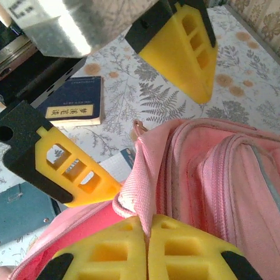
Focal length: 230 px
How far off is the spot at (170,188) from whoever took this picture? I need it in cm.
11.6 cm
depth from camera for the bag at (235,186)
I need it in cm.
12.3 cm
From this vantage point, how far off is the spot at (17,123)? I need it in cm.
9.7 cm
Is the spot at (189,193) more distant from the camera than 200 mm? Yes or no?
no
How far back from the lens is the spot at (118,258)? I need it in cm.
7.2 cm
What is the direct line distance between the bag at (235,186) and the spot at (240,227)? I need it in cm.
2.1 cm
